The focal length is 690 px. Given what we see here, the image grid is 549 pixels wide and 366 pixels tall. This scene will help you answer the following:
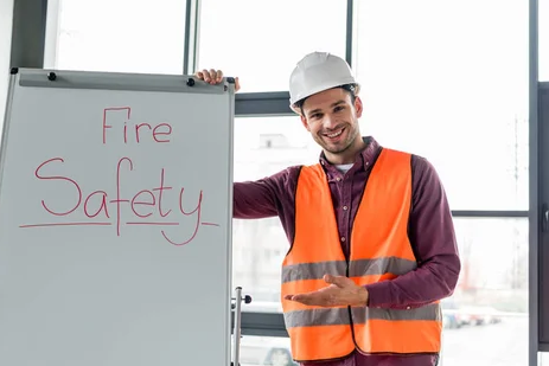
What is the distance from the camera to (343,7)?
2.94 m

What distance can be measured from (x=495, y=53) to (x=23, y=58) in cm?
202

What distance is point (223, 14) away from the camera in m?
3.08

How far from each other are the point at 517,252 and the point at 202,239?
143cm

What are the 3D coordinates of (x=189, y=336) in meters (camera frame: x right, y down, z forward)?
(-0.21, 0.39, 1.72)

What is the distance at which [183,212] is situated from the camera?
183 cm

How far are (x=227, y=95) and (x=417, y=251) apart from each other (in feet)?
2.24

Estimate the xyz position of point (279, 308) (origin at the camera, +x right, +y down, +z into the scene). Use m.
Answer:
(0.02, 0.52, 2.85)

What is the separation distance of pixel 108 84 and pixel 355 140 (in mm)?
714

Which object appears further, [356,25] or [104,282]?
[356,25]

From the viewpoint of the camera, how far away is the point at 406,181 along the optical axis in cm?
188

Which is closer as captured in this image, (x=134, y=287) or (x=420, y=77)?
(x=134, y=287)

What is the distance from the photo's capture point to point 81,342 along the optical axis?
1.71 metres

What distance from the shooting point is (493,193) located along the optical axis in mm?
2733

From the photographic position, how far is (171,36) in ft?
10.1

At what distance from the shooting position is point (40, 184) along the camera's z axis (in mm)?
1833

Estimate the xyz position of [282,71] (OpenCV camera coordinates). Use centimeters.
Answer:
(4, -48, 298)

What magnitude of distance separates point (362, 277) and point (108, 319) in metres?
0.67

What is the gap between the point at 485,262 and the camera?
271 centimetres

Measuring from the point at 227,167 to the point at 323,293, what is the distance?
434 mm
